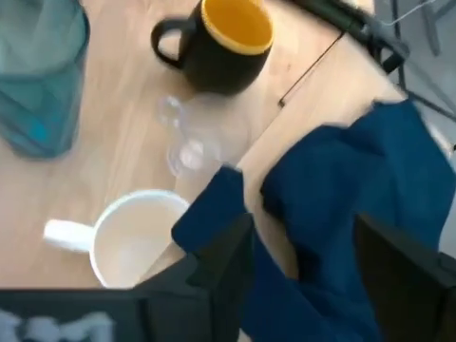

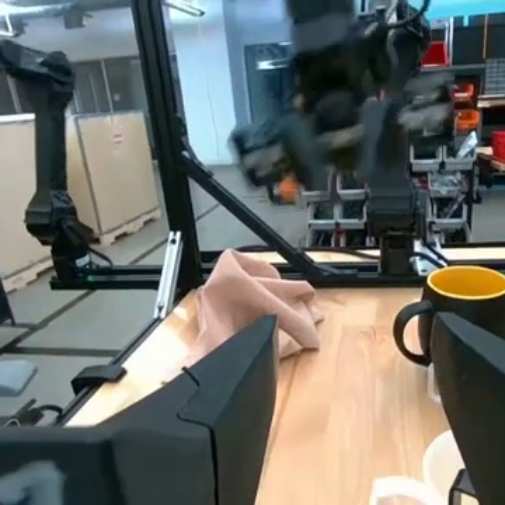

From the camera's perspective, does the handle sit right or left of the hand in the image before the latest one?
left
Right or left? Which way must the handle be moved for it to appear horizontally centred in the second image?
left
